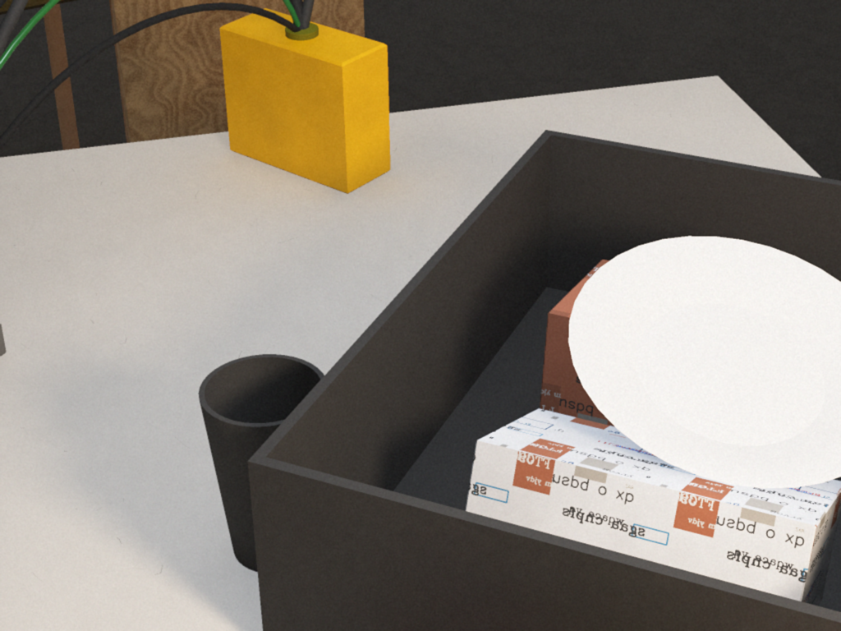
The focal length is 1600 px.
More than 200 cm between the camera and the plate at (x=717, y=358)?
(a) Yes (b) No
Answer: b
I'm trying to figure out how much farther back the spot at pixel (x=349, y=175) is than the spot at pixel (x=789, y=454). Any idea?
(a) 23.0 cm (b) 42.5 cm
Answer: b
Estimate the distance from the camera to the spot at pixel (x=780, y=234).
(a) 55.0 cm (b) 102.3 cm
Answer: b
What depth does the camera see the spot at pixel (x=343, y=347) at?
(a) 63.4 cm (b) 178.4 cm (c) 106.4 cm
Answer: c
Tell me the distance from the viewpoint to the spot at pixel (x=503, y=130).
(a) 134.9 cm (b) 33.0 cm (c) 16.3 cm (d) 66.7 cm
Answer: a
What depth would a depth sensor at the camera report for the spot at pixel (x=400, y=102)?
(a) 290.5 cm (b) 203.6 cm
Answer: a
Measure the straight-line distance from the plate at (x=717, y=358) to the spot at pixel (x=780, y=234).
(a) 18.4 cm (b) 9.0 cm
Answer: a
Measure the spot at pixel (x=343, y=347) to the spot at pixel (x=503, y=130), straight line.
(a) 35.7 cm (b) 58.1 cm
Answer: a
